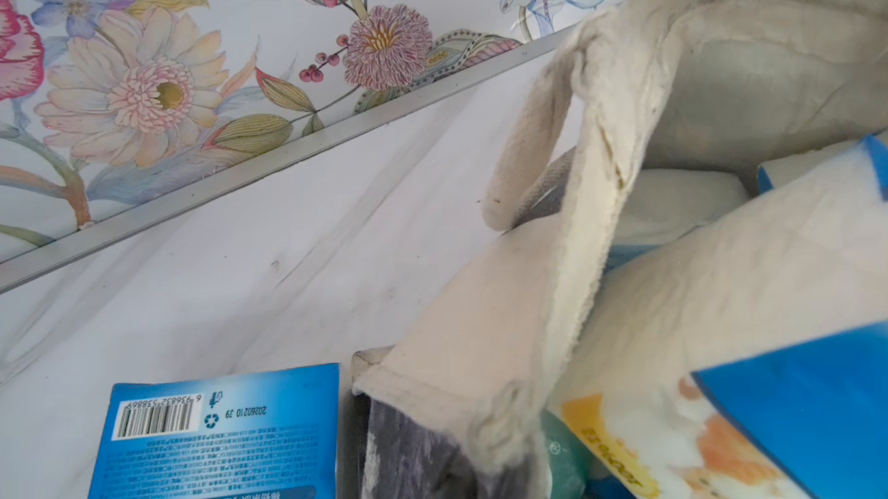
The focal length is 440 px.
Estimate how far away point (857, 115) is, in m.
0.176
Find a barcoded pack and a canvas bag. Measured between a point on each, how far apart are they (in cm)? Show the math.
Barcoded pack: pixel (212, 485), depth ≈ 24.0 cm
Canvas bag: pixel (814, 30), depth ≈ 16.4 cm
Difference across the image ≈ 34.0 cm
Depth difference = 24.0 - 16.4 = 7.6 cm
Total distance = sqrt(difference across the image^2 + depth difference^2) = sqrt(34.0^2 + 7.6^2) = 34.8 cm
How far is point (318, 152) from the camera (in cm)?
41.5
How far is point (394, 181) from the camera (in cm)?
39.5
